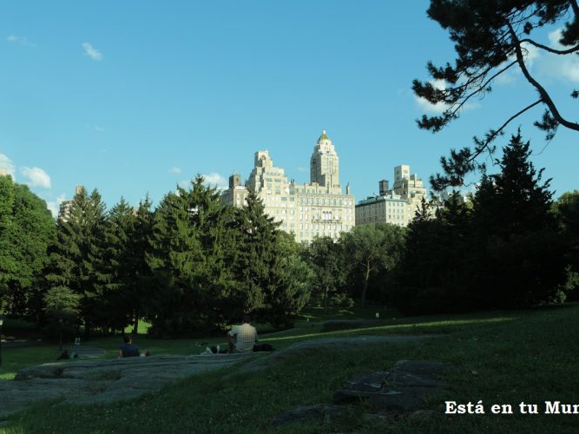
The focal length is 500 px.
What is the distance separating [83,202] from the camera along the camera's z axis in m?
51.2

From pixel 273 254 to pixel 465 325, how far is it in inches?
1116

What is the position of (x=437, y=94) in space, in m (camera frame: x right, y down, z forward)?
(4.12, -3.42, 13.91)

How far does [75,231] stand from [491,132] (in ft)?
148

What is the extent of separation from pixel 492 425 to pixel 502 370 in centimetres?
209

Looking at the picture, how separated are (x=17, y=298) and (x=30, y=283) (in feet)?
14.5

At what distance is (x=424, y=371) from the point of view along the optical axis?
8.06m

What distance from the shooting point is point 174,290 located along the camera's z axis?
133 feet

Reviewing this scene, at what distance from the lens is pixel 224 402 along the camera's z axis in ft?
28.2

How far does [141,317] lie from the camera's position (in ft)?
159

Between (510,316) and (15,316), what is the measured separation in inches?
1891

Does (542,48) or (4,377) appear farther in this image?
(4,377)

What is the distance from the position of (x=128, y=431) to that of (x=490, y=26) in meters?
12.4

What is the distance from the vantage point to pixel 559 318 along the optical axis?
12224 mm

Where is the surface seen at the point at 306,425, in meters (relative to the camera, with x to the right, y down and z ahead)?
(0.23, 2.79, 6.70)

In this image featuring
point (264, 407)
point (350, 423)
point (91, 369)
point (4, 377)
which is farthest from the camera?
point (4, 377)

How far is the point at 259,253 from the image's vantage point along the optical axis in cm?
4490

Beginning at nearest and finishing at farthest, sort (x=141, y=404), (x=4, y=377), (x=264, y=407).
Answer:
(x=264, y=407), (x=141, y=404), (x=4, y=377)

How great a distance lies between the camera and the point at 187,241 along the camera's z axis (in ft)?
138

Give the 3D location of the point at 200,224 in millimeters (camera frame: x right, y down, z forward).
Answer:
(-7756, 651, 44118)

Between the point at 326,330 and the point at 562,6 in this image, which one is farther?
the point at 326,330

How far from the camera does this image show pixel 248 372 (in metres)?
10.2

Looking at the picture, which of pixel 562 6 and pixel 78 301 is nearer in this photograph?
pixel 562 6
